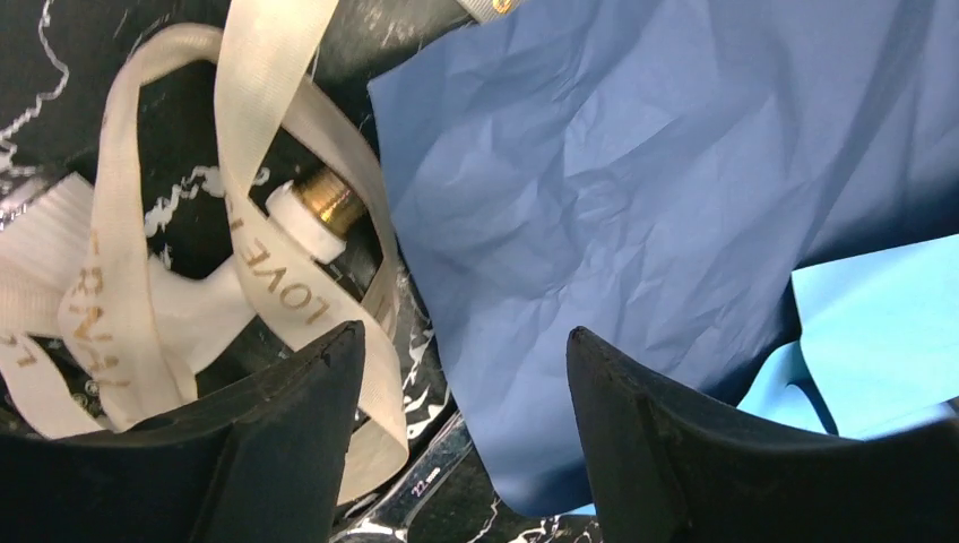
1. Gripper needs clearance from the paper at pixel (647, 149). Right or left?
Left
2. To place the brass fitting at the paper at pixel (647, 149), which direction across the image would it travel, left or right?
Right
